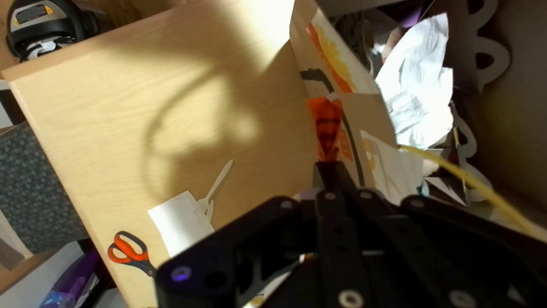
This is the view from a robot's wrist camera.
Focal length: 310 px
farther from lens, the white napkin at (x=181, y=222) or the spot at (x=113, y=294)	The spot at (x=113, y=294)
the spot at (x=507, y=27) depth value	29.0 centimetres
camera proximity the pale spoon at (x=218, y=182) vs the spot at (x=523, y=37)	The spot at (x=523, y=37)
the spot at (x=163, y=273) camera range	8.5 centimetres
